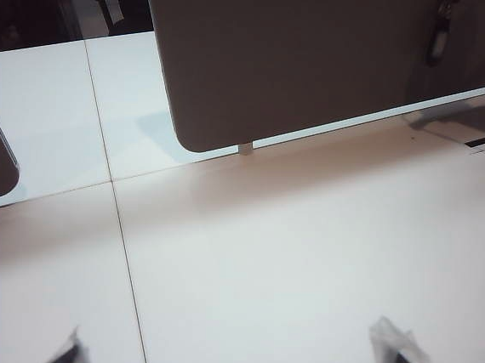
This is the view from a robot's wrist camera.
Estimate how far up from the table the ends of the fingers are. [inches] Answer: 9.1 inches
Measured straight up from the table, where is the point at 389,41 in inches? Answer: 5.5 inches
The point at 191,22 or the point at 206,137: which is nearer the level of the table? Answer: the point at 206,137
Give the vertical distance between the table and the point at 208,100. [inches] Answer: 4.0 inches
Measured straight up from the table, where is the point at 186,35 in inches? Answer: 7.3 inches
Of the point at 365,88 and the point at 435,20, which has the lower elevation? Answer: the point at 365,88
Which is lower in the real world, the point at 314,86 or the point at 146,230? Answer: the point at 146,230
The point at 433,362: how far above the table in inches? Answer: 0.0 inches
